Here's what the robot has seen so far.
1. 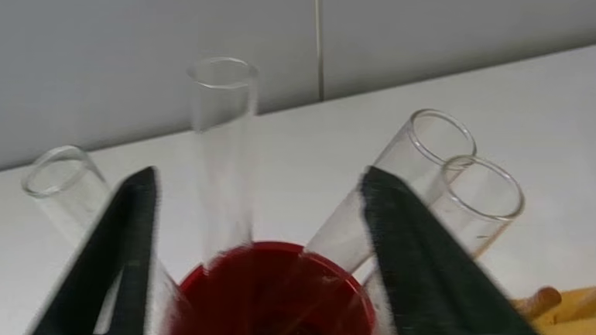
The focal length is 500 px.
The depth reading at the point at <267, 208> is 30.9 centimetres.
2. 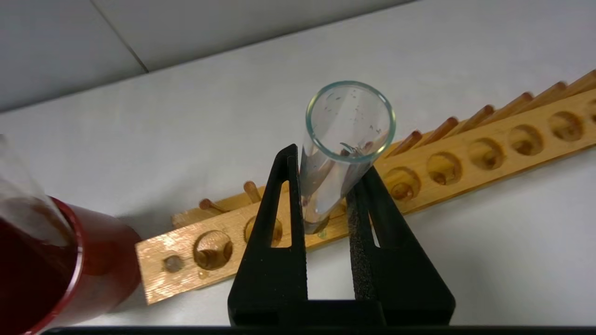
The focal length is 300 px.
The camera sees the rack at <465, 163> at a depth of 18.9 centimetres.
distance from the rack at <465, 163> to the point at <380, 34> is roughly 19.6 centimetres
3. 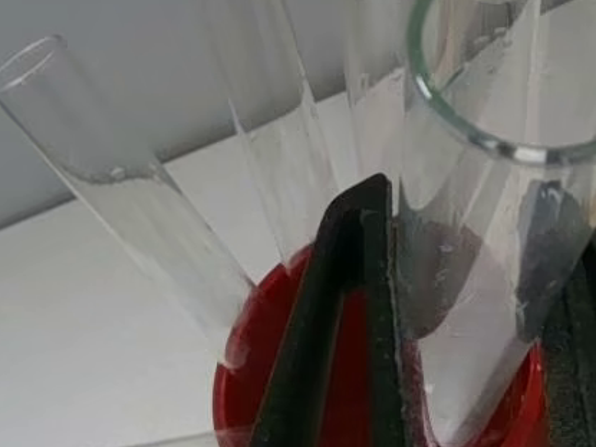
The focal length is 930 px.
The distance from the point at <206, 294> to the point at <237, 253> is 15.0 centimetres.
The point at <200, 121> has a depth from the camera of 40.5 centimetres.
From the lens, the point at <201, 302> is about 23.0 centimetres away.
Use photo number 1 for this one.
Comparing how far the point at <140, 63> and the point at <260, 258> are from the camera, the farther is the point at <140, 63>.
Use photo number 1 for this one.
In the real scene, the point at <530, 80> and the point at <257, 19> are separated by 18.3 centimetres, point to point.
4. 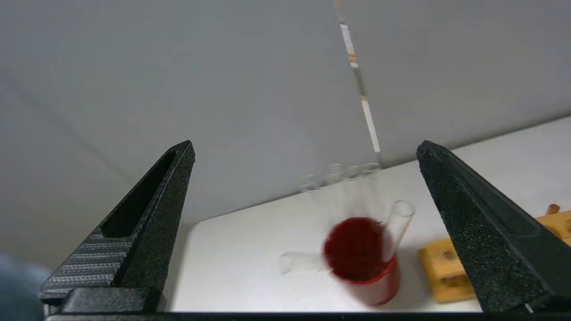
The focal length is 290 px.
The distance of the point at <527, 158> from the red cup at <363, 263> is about 28.2 centimetres.
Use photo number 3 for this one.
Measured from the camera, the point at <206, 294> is 22.8 centimetres away.
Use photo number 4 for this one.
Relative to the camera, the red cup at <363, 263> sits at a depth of 35.5 centimetres.
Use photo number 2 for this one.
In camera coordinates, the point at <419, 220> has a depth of 26.4 centimetres.
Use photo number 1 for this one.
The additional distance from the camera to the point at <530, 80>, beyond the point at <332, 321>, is 15.4 centimetres.
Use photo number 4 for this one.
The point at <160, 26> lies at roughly 32.9 centimetres from the camera.
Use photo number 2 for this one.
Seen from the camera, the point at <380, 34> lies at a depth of 32.5 centimetres.
